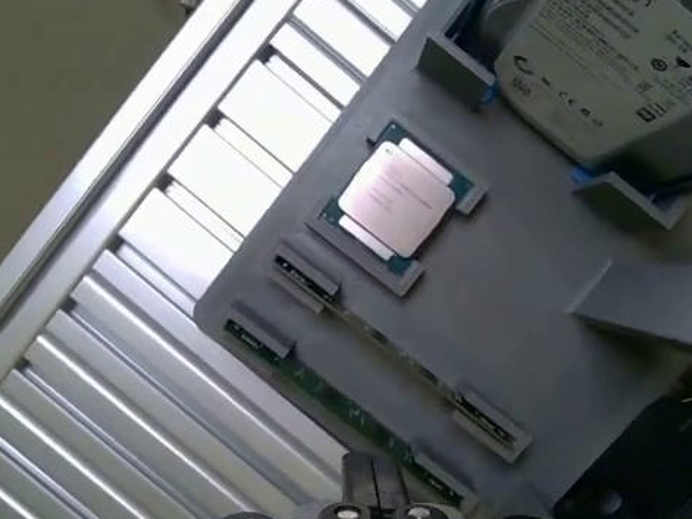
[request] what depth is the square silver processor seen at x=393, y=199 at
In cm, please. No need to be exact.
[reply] 26cm.
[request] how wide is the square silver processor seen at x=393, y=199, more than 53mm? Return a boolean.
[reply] False
